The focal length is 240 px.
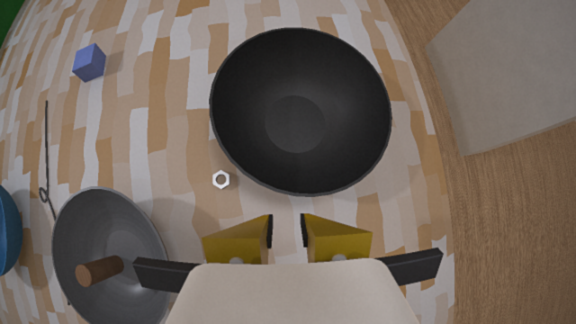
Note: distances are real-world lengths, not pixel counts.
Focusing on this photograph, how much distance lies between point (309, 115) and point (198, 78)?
16.2cm

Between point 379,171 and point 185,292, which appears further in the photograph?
point 379,171

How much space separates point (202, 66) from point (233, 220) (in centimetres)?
21.6

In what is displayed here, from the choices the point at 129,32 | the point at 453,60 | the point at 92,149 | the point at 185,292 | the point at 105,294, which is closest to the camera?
the point at 185,292

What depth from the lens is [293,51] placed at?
0.282 metres

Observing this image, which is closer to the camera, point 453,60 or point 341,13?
point 341,13

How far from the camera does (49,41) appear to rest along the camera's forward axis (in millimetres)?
283

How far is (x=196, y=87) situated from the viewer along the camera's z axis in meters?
0.301

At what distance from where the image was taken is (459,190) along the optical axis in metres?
1.005

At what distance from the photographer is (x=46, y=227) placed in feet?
0.751

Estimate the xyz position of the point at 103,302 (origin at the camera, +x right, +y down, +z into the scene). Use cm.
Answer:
(-23.6, 18.1, 20.5)

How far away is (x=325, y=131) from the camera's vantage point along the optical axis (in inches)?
12.06

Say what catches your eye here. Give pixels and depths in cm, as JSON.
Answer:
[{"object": "nut", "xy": [221, 174], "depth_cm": 27.5}, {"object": "cylinder", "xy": [98, 270], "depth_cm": 18.4}, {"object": "bowl", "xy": [301, 112], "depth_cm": 30.8}, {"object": "block", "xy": [89, 63], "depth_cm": 24.7}]

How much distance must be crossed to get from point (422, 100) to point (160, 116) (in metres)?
0.400

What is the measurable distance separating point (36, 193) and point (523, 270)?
91.84 inches

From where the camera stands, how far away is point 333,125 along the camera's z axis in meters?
0.306

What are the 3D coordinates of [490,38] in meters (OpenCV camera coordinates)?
(0.899, -0.550, 0.694)

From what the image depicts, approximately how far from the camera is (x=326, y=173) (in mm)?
271
